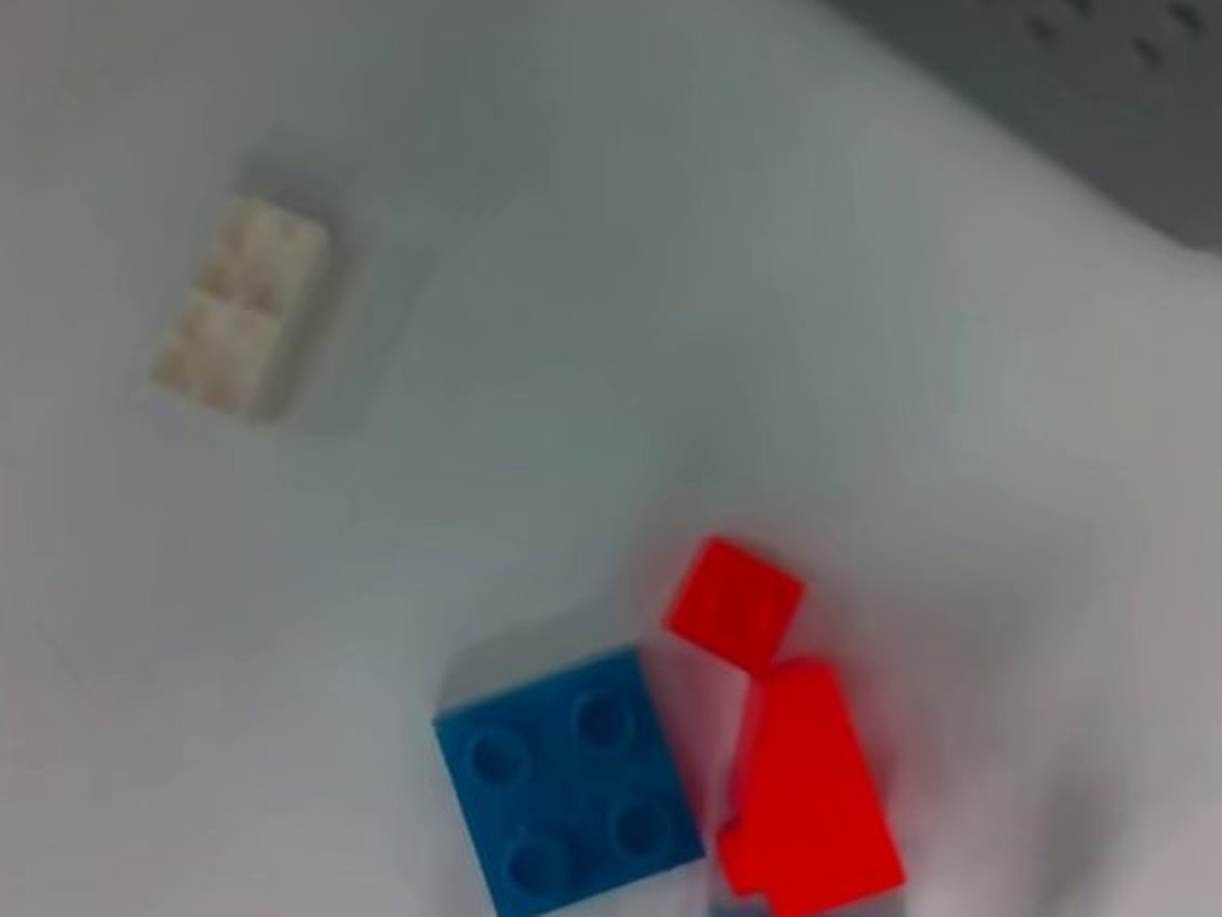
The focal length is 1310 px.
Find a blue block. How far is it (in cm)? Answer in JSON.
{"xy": [570, 783], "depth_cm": 18.5}
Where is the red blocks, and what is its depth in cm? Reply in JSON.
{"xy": [800, 792], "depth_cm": 18.2}
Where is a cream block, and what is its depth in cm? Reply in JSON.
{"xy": [250, 308], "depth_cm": 19.2}
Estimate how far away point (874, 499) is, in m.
0.20
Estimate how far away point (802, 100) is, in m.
0.20
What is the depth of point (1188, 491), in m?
0.20
